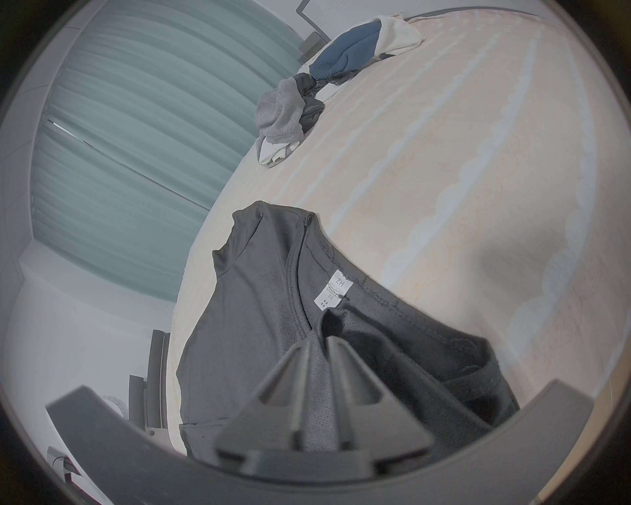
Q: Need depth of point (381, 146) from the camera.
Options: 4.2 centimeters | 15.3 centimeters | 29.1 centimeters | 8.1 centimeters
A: 15.3 centimeters
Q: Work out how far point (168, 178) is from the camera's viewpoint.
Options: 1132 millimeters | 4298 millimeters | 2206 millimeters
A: 1132 millimeters
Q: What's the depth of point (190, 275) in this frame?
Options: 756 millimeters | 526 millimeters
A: 756 millimeters
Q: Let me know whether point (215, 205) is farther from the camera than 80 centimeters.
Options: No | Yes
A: Yes
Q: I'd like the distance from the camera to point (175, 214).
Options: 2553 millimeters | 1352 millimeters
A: 1352 millimeters
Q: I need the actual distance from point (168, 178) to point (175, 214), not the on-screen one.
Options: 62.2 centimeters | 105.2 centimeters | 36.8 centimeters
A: 36.8 centimeters
